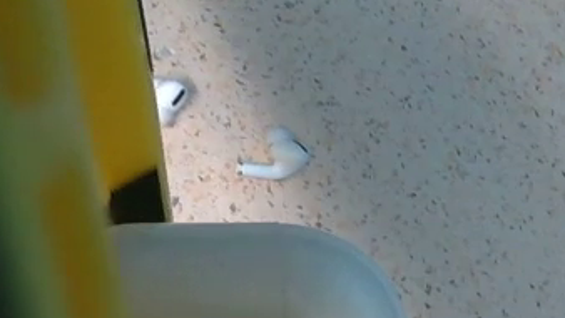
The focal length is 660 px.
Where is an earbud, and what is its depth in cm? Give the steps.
Pixel: (291, 156)
Edge pixels: (257, 178), (296, 139)
Size in the image = √((296 - 257)² + (178 - 139)²) = 55 px
Actual size ≈ 2.5 cm
Distance from the camera = focal length × actual size / size in the image = 660 × 2.5 / 55 = 30.0 cm
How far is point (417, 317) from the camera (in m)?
0.298
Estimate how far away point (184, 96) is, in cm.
30.9
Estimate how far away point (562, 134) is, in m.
0.334
